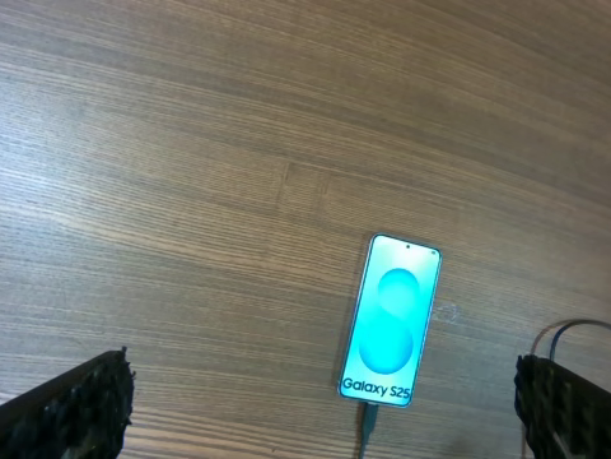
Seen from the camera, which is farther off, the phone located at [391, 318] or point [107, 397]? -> phone located at [391, 318]
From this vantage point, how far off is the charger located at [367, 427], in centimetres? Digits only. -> 36.2
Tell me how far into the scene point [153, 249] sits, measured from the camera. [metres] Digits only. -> 0.339
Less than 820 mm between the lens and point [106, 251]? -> Yes.
